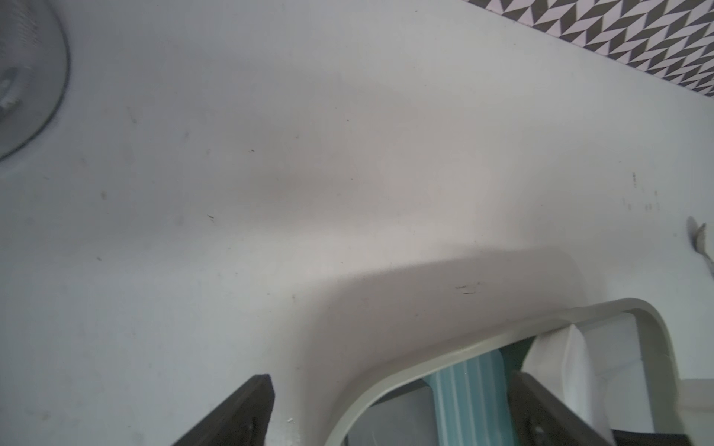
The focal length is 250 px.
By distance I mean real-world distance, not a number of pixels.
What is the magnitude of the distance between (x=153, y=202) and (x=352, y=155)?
14.8 centimetres

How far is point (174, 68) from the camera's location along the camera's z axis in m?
0.181

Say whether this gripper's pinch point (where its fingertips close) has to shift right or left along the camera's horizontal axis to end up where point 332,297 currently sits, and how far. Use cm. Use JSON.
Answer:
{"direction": "left", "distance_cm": 3.0}

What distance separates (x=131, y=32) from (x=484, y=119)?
1.020 ft

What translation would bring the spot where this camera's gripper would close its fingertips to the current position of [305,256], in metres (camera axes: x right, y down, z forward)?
(-0.050, -0.032, 0.102)

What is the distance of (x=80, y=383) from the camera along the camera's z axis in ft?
0.482

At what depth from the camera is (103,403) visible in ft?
0.490

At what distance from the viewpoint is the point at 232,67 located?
7.65 inches

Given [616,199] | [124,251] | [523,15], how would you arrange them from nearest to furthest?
[124,251], [523,15], [616,199]

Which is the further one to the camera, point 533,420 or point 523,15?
point 523,15

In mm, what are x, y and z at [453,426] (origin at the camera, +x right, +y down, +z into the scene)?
(66, 145, 198)

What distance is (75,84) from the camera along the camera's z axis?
6.23 inches

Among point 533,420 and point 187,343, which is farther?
point 187,343

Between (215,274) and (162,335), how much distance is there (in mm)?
46

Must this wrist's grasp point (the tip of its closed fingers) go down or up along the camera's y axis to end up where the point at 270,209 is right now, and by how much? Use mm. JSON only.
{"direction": "up", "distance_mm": 66}

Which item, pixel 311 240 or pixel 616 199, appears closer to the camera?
pixel 311 240

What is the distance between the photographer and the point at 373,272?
215 mm

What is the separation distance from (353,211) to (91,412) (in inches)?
7.98

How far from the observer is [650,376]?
0.265 m

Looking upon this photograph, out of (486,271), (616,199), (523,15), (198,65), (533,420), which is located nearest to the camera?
(533,420)

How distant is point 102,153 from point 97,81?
1.78 inches

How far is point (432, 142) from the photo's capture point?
250mm

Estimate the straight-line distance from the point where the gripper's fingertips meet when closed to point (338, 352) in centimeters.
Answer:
11.3

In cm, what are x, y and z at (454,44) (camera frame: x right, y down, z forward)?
(9.5, -19.4, 27.6)

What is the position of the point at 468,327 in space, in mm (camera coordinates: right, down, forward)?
(96, 87, 242)

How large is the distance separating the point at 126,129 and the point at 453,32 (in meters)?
0.315

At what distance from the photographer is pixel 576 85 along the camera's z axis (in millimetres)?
346
